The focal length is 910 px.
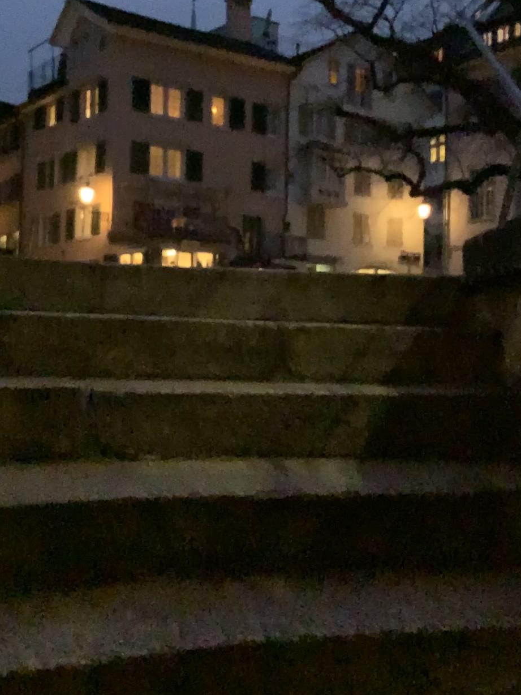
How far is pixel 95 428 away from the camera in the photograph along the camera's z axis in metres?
2.00

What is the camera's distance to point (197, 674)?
1425mm

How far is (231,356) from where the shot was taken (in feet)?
8.02

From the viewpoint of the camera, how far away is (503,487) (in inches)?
79.0

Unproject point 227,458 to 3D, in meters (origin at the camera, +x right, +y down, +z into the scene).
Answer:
(-0.07, 0.24, 2.03)

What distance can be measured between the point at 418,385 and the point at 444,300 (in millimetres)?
511

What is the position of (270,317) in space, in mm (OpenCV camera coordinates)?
(28, -87, 2676)

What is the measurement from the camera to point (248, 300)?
2756 mm

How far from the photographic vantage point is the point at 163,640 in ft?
4.73

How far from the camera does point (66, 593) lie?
167cm

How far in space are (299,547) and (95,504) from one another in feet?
1.37

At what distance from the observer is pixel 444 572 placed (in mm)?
1872

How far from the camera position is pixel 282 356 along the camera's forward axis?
249 centimetres

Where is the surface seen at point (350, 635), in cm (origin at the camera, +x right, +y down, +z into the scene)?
(15, 47, 155)
